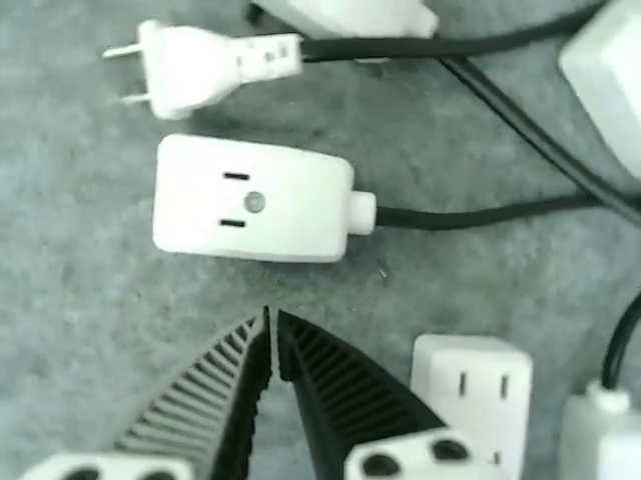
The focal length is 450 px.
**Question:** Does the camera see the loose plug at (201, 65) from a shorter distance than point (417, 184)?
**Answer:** yes

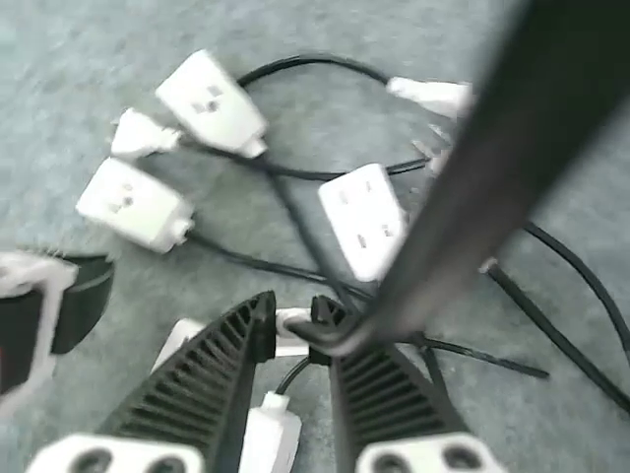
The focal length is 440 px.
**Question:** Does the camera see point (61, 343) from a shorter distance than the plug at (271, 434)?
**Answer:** yes

